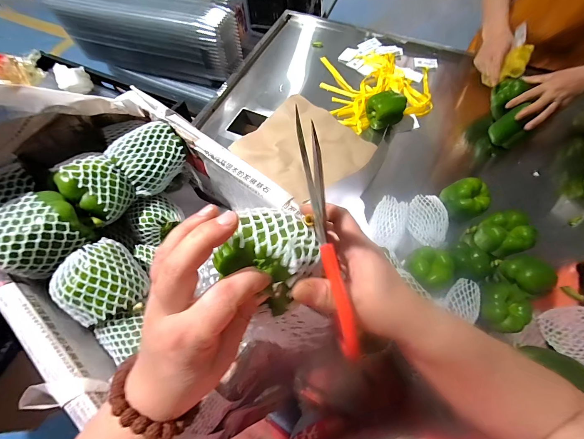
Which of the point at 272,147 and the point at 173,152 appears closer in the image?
the point at 173,152

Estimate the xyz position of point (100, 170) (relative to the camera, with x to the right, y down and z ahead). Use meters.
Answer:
(-0.303, -0.078, 0.419)

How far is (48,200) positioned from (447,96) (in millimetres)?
1202

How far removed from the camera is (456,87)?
1.073 m

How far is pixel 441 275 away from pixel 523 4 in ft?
2.810

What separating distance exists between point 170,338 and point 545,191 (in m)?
0.890

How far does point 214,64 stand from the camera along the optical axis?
2.869 ft

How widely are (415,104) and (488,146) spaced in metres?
0.237

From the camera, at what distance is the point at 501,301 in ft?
1.605

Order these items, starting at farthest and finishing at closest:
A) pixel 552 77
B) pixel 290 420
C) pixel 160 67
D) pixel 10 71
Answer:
pixel 290 420
pixel 160 67
pixel 10 71
pixel 552 77

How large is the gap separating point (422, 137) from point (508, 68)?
26.1 cm

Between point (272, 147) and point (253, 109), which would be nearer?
point (272, 147)

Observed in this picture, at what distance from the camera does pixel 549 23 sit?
722 mm

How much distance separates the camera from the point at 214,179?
0.521 meters

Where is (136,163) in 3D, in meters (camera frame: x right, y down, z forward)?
(-0.254, -0.092, 0.432)

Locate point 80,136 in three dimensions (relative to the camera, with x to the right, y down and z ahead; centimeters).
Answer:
(-38.9, -15.4, 48.8)

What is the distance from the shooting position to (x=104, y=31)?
34.85 inches

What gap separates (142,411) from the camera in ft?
0.581

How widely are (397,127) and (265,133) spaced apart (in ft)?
1.276

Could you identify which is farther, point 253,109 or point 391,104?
point 253,109

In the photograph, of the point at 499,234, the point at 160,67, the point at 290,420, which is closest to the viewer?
the point at 499,234

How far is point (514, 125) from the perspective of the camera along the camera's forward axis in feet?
2.131

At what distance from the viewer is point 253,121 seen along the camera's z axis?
881 mm
